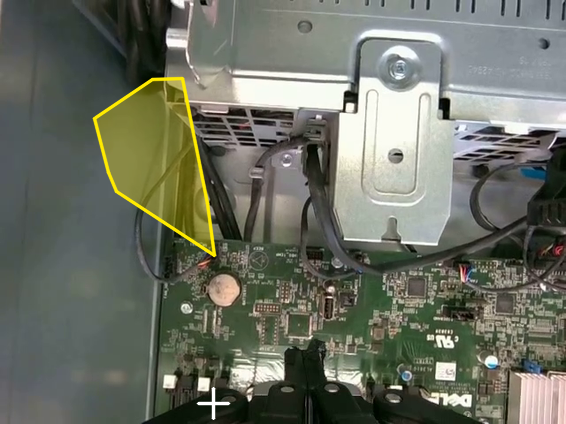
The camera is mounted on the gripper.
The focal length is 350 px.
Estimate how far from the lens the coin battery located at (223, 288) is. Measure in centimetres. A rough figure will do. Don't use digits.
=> Twenty-two centimetres
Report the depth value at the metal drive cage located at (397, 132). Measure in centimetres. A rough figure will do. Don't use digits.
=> Fourteen centimetres
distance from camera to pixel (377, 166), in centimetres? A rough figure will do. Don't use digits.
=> Fourteen centimetres
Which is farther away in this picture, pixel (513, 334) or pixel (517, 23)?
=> Pixel (513, 334)
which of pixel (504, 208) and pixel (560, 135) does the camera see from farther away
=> Pixel (504, 208)
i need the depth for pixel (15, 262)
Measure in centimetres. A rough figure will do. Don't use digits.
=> Ten centimetres
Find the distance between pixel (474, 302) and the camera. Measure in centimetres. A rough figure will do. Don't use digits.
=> Twenty-two centimetres
